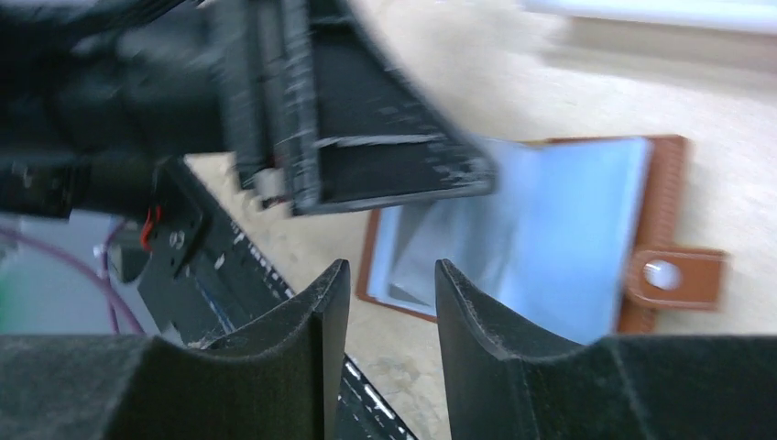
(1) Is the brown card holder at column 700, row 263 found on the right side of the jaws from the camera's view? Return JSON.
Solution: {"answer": true}
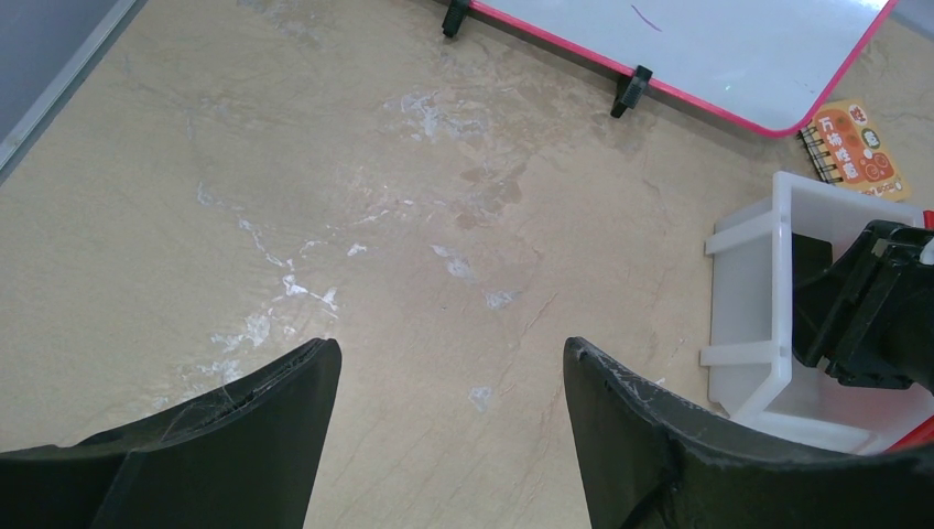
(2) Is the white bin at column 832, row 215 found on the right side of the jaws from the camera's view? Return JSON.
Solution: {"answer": true}
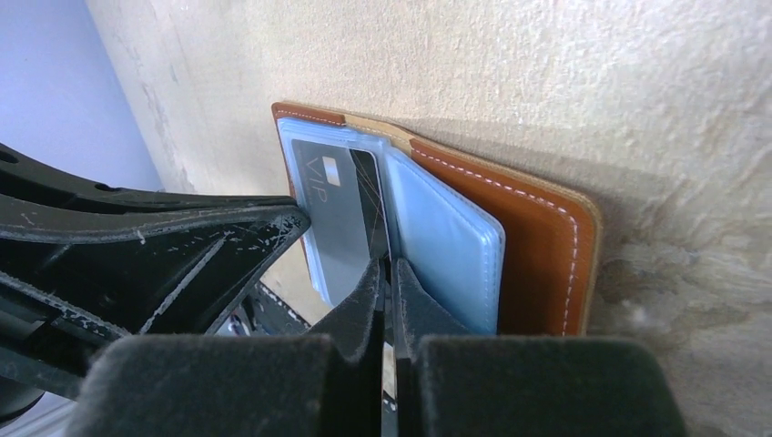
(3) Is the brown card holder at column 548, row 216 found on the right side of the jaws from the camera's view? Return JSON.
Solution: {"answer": true}
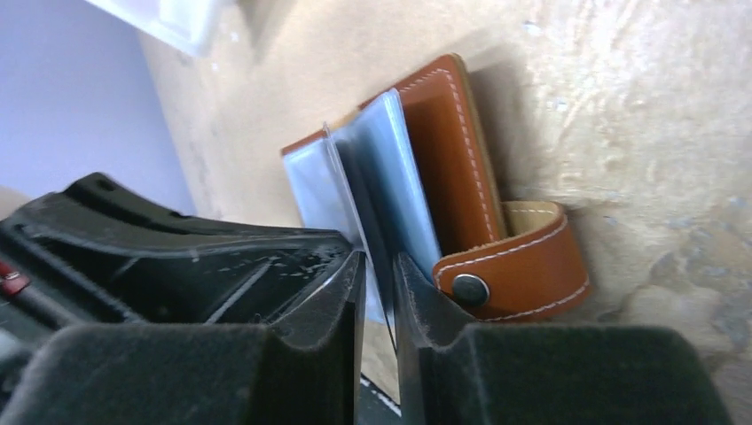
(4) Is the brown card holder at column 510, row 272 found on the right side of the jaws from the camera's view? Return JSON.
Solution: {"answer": true}
